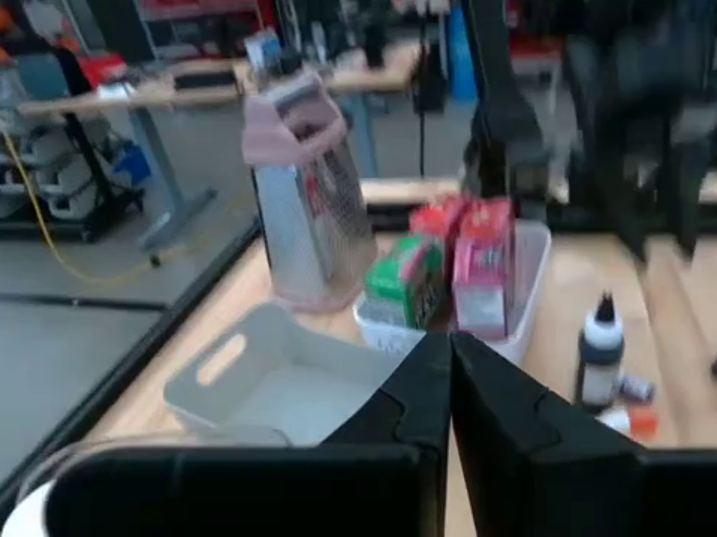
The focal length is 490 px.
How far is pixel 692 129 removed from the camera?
0.988ft

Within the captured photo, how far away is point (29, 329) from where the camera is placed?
2282mm

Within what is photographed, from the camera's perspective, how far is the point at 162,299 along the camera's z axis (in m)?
2.317

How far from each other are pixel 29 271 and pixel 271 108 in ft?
9.258

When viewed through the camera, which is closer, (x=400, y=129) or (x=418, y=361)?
(x=418, y=361)

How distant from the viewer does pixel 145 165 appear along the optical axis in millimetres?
3379

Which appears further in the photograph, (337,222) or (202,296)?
(202,296)

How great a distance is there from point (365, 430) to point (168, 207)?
320.8 centimetres

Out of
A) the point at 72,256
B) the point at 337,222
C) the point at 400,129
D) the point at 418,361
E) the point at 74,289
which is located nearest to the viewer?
the point at 418,361

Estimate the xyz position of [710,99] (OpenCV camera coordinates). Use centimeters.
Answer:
(22.8, -11.0, 29.1)

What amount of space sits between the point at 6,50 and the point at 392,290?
272.3cm

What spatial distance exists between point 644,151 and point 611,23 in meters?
0.093

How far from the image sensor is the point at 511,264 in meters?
0.415

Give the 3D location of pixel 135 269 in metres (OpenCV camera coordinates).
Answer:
(-1.134, 0.008, 2.601)

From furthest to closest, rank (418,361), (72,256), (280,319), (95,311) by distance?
(72,256), (95,311), (280,319), (418,361)

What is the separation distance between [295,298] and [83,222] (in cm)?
274.2

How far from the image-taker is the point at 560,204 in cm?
65.3

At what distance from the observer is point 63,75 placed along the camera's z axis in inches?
91.48

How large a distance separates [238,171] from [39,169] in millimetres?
1206

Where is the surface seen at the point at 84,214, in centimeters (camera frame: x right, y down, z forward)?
(-154.4, -30.5, 290.3)

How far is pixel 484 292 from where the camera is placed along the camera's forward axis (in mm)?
371

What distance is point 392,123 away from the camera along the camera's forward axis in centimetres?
383.2

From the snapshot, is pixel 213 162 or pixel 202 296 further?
pixel 213 162
